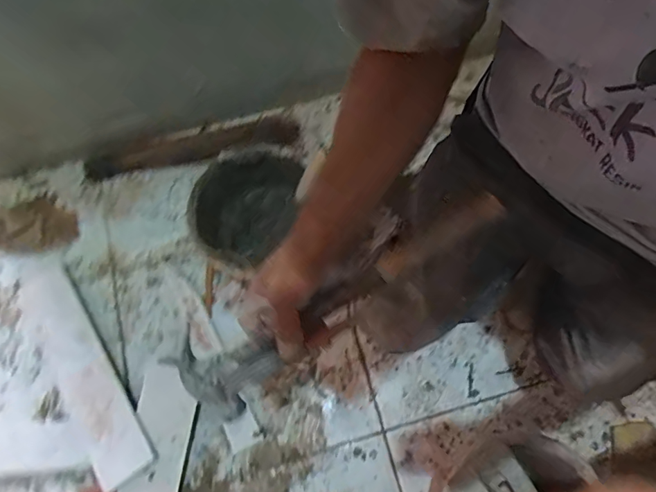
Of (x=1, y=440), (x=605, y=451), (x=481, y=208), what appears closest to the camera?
(x=481, y=208)

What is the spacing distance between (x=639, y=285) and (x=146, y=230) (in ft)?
3.319

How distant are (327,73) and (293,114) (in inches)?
15.17

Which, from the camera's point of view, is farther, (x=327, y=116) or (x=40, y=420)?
(x=327, y=116)

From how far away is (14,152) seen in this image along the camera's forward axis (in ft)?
3.608

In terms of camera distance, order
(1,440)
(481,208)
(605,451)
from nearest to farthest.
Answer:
1. (481,208)
2. (605,451)
3. (1,440)

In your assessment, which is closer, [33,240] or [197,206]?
[197,206]

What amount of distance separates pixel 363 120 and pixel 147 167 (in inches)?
35.93

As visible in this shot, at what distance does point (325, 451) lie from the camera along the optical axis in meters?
0.972

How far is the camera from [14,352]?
3.537 feet

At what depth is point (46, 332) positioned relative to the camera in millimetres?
1094

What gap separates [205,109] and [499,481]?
1.049 meters

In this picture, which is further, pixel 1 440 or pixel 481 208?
pixel 1 440

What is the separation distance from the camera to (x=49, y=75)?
853 millimetres

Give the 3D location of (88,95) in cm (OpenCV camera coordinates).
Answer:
(-53.5, -33.8, 105.5)

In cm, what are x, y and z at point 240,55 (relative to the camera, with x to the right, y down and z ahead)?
(-23.2, -50.5, 123.3)

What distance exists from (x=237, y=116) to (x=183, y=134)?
0.158 meters

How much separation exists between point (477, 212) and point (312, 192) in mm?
159

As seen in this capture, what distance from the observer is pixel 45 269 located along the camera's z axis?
3.717 feet

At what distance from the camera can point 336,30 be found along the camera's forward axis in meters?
1.490

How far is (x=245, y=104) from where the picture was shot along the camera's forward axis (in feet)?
4.333

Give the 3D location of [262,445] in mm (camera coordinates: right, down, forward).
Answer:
(-137, 416, 980)

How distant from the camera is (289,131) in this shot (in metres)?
1.227
